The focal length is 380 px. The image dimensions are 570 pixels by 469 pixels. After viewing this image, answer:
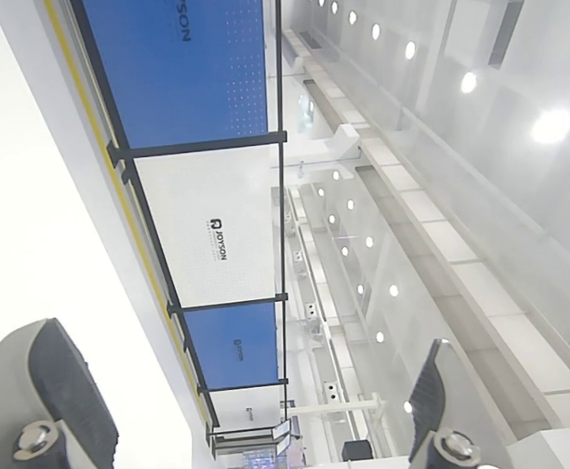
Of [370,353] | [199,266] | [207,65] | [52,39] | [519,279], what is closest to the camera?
[52,39]

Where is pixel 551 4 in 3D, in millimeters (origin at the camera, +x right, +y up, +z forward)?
(2121, 1793, 3552)

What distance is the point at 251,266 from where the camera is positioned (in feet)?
9.022

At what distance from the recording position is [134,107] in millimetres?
2193

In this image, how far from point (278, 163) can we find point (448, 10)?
11.193 ft

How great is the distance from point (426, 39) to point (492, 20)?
3.546 feet

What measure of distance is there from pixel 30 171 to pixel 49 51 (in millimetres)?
1697

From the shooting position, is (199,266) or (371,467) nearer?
(199,266)

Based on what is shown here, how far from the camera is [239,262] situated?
2731mm

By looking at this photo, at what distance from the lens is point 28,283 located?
0.320 metres

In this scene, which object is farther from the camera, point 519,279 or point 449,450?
point 519,279

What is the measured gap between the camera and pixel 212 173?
2415 millimetres

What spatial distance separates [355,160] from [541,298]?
3483 mm

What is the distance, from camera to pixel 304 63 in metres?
7.903

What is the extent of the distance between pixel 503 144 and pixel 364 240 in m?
2.388

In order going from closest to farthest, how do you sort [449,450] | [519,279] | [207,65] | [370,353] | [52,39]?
[449,450] → [52,39] → [207,65] → [519,279] → [370,353]

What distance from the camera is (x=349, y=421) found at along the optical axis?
182.05 inches

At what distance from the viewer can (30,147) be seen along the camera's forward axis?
1.243 feet

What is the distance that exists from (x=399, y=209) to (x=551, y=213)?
215.3 cm

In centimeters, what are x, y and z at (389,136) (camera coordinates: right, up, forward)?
(155.5, 139.3, 611.6)

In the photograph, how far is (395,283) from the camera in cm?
537.9

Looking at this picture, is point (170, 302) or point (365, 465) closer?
point (170, 302)

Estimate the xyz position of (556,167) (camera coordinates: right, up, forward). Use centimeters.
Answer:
(236.1, 53.4, 357.1)
